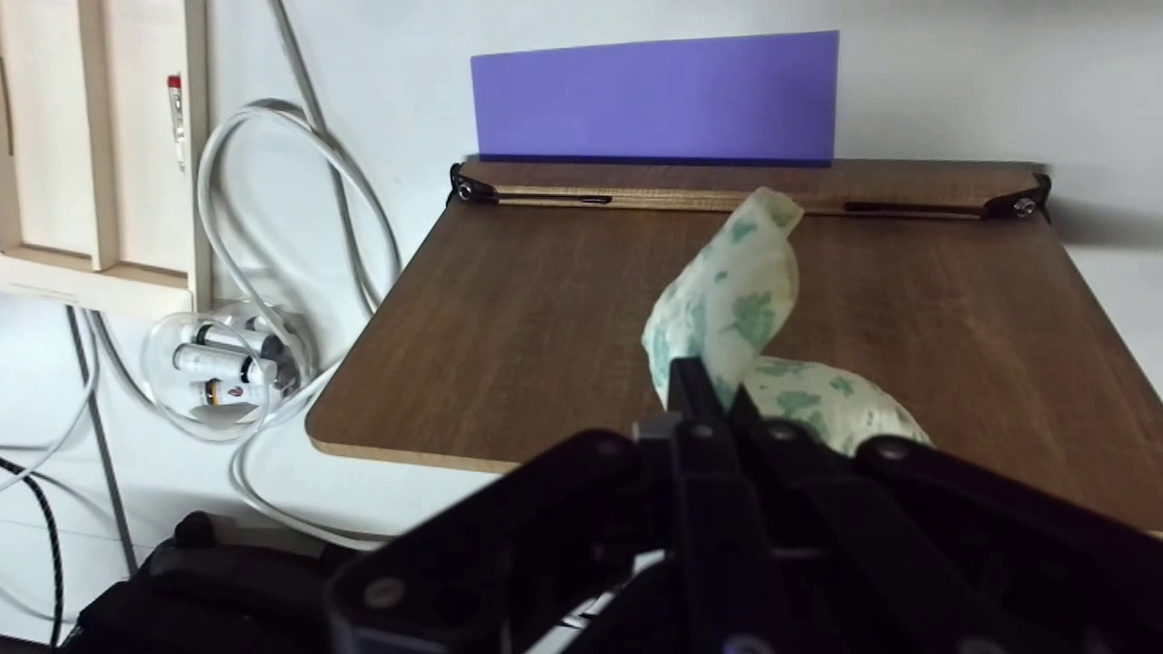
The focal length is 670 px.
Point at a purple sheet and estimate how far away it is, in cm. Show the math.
Position in the image: (704, 98)
Edges: (474, 96), (835, 96)
Span in the image = 835 - 474 = 361 px
Real span ≈ 26.1 cm
Depth = focal length * real span / span in the image = 670 * 26.1 / 361 = 48.4 cm
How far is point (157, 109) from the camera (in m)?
0.554
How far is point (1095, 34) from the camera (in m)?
0.418
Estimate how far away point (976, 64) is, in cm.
43.6
